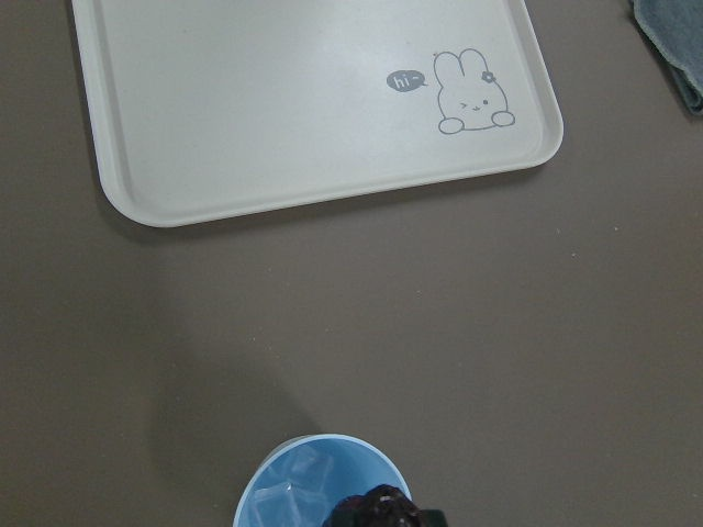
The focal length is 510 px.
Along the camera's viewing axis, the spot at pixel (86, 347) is 28 cm out.
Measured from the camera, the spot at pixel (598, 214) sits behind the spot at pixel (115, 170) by 7 cm.
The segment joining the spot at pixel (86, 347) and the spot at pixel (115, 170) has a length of 10 cm.
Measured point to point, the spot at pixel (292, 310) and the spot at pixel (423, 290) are 8 cm apart.
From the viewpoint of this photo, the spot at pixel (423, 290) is 33 cm away.
